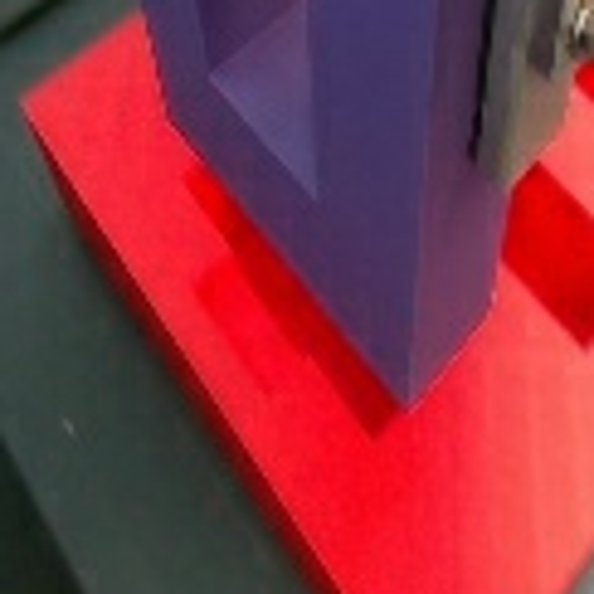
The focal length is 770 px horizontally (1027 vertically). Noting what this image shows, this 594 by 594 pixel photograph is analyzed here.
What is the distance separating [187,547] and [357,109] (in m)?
0.184

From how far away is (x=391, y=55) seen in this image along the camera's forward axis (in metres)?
0.118

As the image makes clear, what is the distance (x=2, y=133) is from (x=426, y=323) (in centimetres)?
27.0

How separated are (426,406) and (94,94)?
6.17 inches

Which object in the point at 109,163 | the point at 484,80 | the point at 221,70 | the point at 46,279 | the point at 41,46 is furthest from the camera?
the point at 41,46

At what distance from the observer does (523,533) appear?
0.224 metres

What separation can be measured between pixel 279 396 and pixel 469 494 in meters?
0.064

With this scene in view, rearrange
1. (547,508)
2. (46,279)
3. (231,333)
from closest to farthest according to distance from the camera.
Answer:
1. (547,508)
2. (231,333)
3. (46,279)

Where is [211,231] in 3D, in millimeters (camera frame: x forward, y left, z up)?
(274, 29, 18)

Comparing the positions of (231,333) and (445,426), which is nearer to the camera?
(445,426)

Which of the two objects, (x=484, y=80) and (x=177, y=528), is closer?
(x=484, y=80)

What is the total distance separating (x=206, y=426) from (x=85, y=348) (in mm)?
61

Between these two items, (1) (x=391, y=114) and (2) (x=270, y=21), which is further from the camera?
(2) (x=270, y=21)

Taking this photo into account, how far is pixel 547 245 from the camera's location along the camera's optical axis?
0.972 ft

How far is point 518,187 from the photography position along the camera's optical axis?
29.3 centimetres

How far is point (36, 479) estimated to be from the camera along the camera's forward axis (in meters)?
0.301

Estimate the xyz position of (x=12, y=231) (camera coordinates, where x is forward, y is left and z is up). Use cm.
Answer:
(34.5, 12.2, 2.2)

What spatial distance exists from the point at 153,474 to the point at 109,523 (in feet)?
0.064

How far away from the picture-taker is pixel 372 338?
0.176 meters

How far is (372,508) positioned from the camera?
0.760 ft

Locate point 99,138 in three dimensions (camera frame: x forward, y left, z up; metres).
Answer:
(0.293, 0.073, 0.045)

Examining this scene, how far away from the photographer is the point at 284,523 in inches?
9.79

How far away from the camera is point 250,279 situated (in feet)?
0.898
